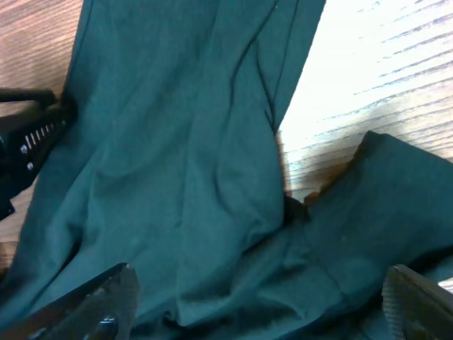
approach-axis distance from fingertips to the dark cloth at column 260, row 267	0.133 m
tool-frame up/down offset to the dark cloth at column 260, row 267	down 0.116 m
